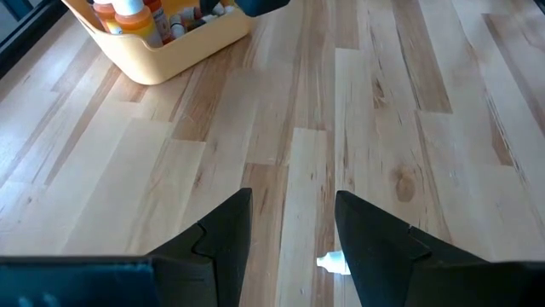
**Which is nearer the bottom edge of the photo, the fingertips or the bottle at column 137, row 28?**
the fingertips

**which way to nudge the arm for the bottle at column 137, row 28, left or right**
left

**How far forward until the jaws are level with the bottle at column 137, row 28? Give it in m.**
0.203

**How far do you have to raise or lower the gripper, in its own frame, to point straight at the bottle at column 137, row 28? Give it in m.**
up 0.081

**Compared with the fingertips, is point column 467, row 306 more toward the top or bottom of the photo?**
bottom

